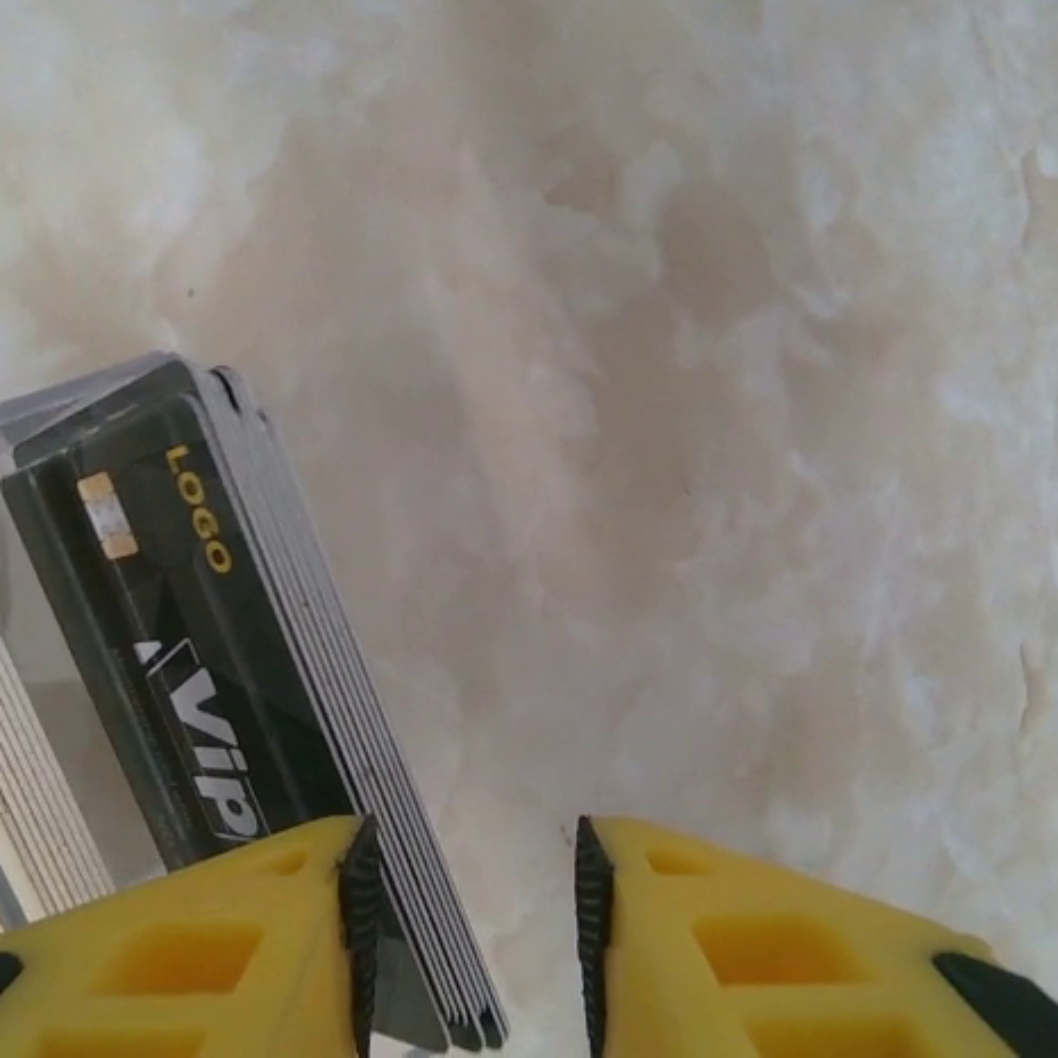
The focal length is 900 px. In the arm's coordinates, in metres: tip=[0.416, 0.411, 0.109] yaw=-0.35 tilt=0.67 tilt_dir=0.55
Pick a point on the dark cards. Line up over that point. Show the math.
Dark cards: pixel (182, 652)
Going straight down, the gripper lands at: (427, 826)
Error right in the picture ≈ -0.026 m
Error up in the picture ≈ 0.020 m
Picture right, in the arm's axes = (cos(yaw), sin(yaw)) = (cos(-0.35), sin(-0.35)) = (0.939, -0.343)
Picture up, in the arm's axes = (-sin(yaw), cos(yaw)) = (0.343, 0.939)
Move = error right × picture right + error up × picture up = -0.026 × (0.939, -0.343) + 0.020 × (0.343, 0.939) = (-0.018, 0.028) m
Target = tip + move = (0.416, 0.411) + (-0.018, 0.028) = (0.398, 0.439) m
Distance to move = √((-0.018)² + 0.028²) = 0.033 m
Lined up to begin with (within 0.02 m)? 0.033 ≥ 0.02, so no
